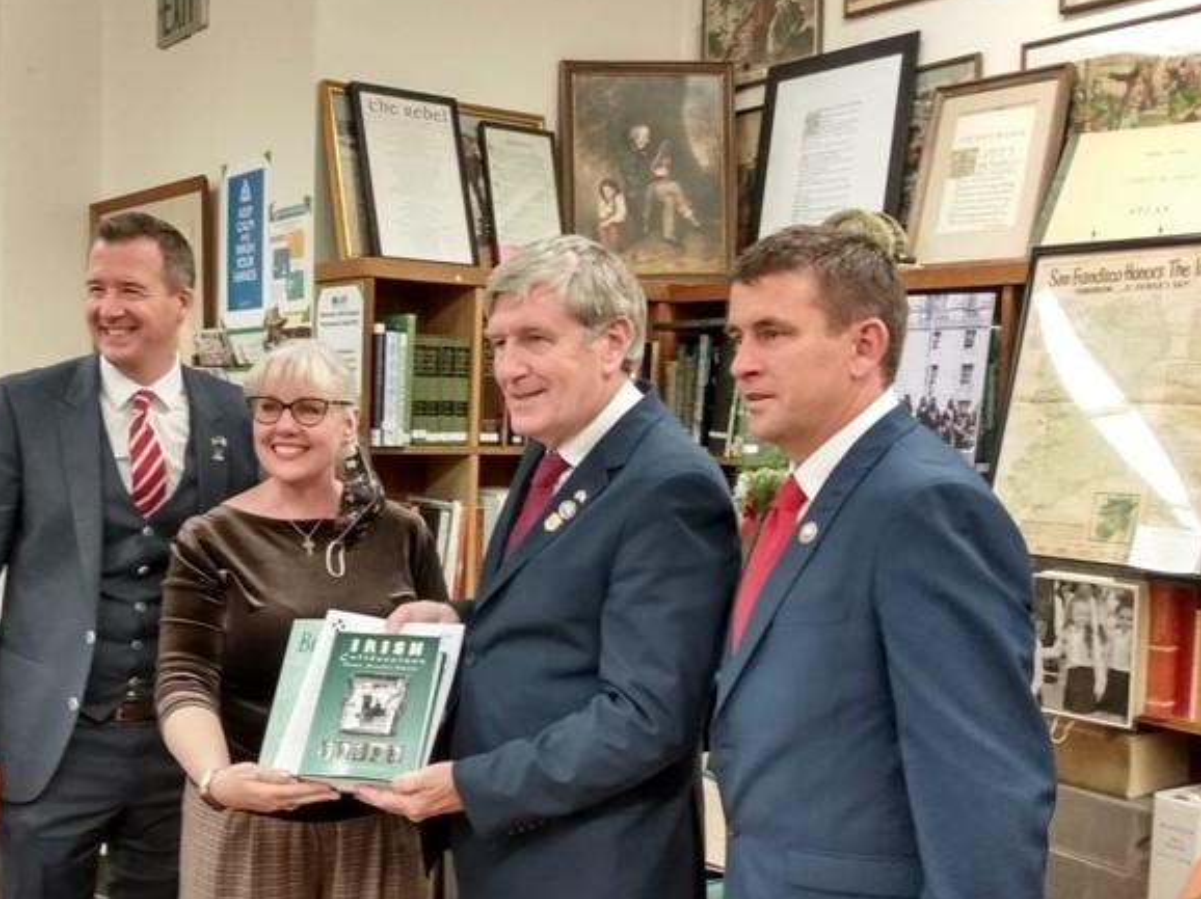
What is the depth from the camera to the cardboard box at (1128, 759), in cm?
278.1
